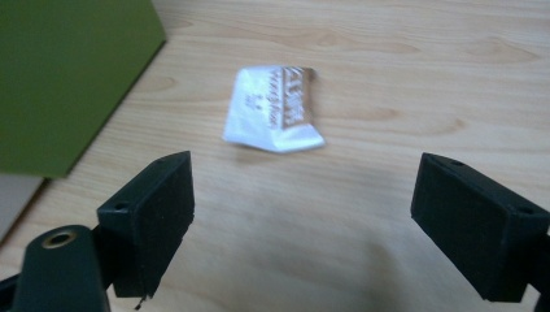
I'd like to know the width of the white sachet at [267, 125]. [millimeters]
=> Roughly 44 millimeters
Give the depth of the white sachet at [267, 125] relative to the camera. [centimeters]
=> Roughly 15 centimeters
